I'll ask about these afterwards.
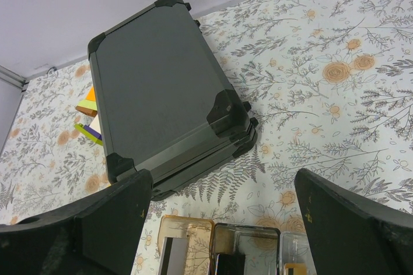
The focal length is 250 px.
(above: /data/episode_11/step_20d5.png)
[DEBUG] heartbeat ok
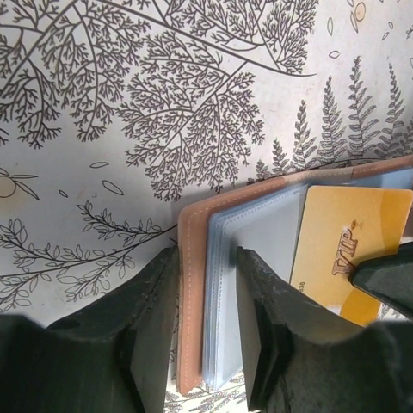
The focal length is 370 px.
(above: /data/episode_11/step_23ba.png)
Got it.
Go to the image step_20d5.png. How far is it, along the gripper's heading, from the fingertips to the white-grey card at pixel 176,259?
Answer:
0.019 meters.
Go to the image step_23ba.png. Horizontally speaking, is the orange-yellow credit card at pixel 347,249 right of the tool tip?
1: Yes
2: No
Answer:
1
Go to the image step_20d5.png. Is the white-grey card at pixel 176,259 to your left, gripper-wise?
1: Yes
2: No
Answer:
1
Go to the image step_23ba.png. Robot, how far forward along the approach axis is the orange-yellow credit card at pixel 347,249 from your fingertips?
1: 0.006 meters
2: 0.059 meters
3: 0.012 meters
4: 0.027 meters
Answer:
4
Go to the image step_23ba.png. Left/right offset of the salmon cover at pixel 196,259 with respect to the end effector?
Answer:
0.005 meters left.
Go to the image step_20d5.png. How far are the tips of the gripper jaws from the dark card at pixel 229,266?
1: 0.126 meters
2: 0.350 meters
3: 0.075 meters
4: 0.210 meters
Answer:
4
